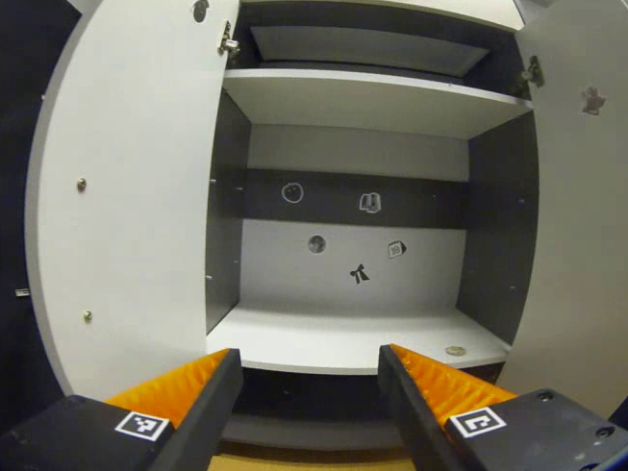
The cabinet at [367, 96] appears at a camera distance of 44cm.
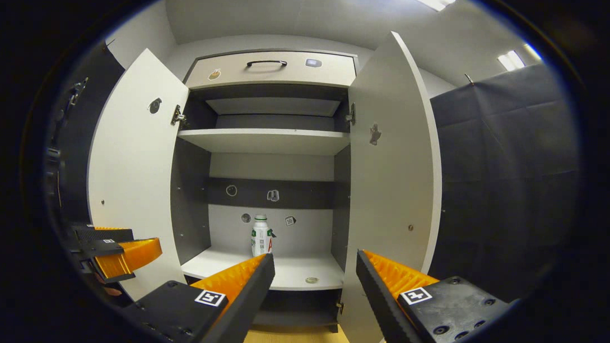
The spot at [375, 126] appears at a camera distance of 29cm.
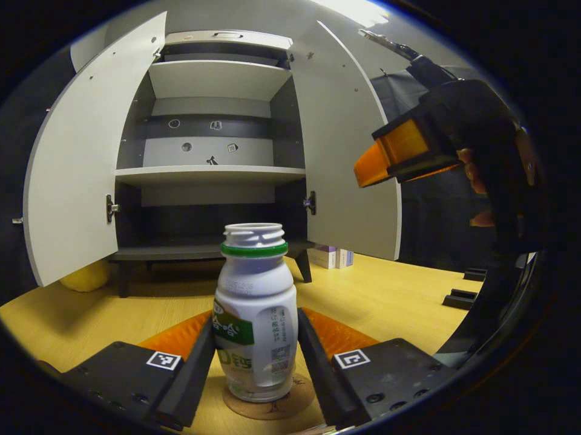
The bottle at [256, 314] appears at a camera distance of 9cm.
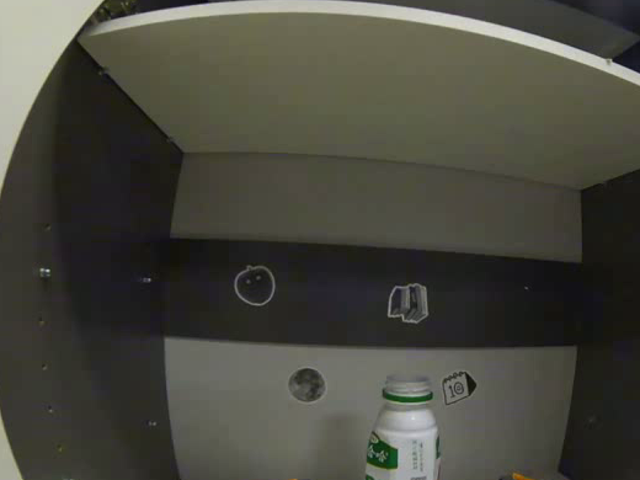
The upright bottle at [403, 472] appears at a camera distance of 25cm.
